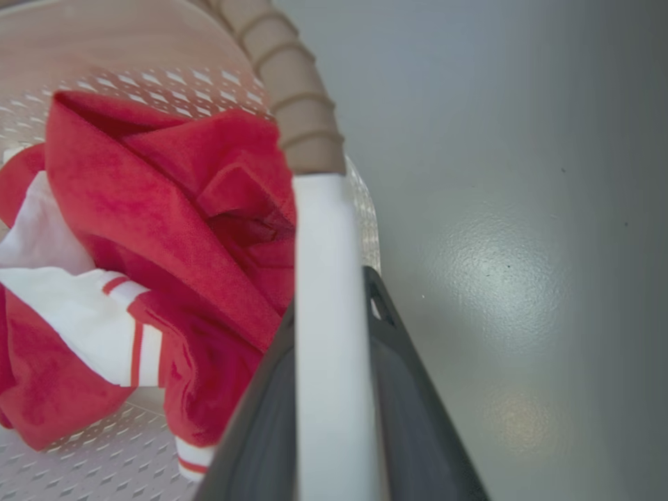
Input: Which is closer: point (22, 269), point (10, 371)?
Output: point (22, 269)
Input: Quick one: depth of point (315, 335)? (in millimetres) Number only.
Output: 66
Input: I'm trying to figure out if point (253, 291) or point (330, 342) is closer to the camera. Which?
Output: point (330, 342)
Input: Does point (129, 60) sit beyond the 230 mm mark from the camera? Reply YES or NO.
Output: NO
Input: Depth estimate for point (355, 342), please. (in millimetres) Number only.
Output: 66
